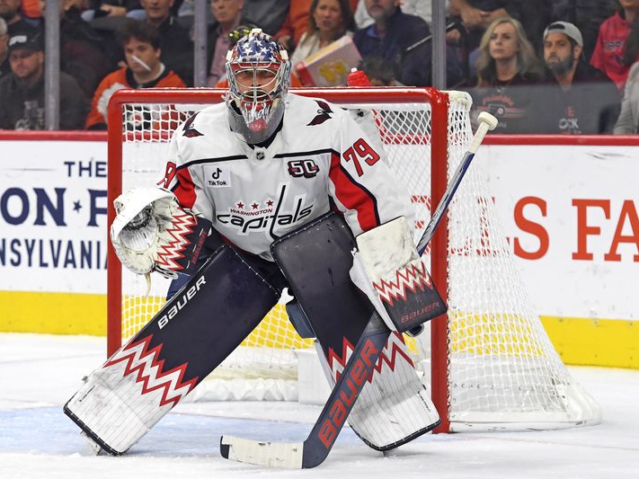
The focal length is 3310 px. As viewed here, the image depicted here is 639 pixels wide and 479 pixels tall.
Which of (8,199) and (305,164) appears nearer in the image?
(305,164)

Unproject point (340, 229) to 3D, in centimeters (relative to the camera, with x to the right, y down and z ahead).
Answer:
(6, -3, 916)

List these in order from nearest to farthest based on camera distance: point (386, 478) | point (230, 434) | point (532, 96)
point (386, 478) < point (230, 434) < point (532, 96)

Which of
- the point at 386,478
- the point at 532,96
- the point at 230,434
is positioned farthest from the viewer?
the point at 532,96

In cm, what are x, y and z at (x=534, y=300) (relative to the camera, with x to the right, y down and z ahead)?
(86, 25, 1328)

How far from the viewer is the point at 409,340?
11884mm

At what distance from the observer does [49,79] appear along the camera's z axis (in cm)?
1596

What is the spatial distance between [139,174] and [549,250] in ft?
6.06

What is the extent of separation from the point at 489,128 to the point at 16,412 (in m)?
2.24

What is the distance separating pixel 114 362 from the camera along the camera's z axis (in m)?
9.26

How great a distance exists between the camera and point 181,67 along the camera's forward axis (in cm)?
1626

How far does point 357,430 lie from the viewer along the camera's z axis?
9.17m

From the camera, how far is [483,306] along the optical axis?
11.1 metres

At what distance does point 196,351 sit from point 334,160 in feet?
2.32

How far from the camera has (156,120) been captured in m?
11.7

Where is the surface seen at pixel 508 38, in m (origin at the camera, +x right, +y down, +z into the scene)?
(0.82, -0.87, 14.36)

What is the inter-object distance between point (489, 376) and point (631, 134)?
236 centimetres

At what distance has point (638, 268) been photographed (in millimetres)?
12787

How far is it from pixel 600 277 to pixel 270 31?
3513mm

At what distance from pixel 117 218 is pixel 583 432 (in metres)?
2.16

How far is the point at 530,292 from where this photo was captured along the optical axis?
43.6 feet

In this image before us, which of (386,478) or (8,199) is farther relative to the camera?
(8,199)

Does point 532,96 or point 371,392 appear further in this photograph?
point 532,96
